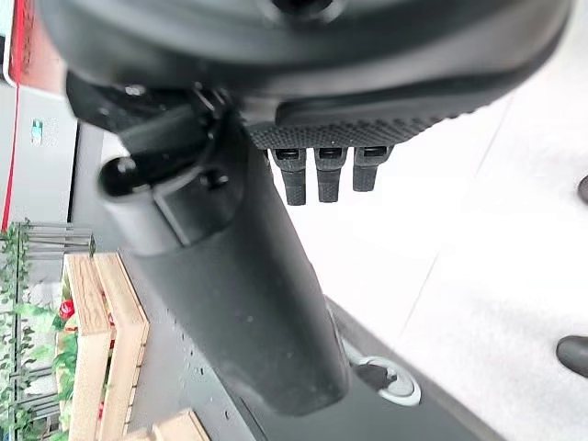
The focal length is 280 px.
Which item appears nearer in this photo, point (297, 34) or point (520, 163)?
point (297, 34)

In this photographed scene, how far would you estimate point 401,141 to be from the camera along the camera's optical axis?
7.6cm

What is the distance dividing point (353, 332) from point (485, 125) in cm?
54.2

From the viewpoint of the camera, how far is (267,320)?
0.244 ft

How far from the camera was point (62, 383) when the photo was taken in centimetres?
79.7

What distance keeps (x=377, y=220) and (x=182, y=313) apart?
0.651 metres

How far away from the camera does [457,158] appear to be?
22.03 inches

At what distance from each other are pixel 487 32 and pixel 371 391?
622 mm

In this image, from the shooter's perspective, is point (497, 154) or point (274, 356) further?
point (497, 154)

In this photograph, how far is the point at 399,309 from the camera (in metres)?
0.628

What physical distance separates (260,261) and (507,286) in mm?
600

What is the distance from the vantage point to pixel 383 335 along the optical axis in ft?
2.131

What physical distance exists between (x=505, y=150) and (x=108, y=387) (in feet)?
3.202

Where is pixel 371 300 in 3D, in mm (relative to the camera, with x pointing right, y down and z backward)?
(196, 168, -675)

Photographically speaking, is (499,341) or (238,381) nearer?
(238,381)

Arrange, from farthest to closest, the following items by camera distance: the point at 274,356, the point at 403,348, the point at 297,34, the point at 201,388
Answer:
the point at 403,348 → the point at 201,388 → the point at 274,356 → the point at 297,34

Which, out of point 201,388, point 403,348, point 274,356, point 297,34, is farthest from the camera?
point 403,348

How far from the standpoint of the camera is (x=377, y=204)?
2.218ft

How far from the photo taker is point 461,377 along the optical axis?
0.537 metres

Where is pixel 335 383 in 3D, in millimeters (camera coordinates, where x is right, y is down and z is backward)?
(15, 51, -93)

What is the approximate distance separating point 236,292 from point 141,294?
72.3cm

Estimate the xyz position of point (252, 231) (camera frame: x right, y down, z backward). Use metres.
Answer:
(-0.010, 0.000, -0.066)

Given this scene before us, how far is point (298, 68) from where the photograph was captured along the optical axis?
49 millimetres
